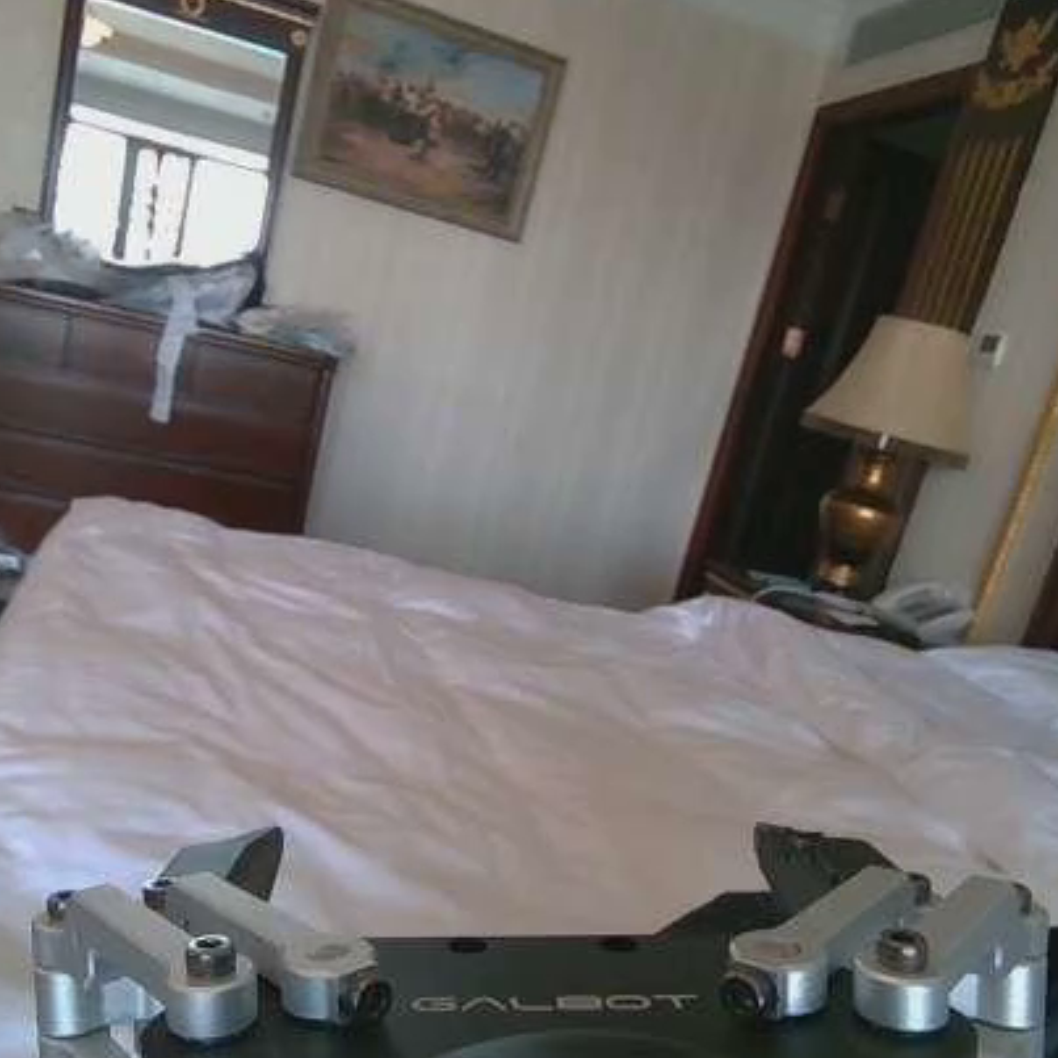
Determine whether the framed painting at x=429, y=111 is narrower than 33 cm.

no

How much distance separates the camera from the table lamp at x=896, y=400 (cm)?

259.1 cm

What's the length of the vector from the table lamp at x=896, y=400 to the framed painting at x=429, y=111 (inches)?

73.7 in

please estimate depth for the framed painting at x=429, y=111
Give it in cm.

344.7 cm

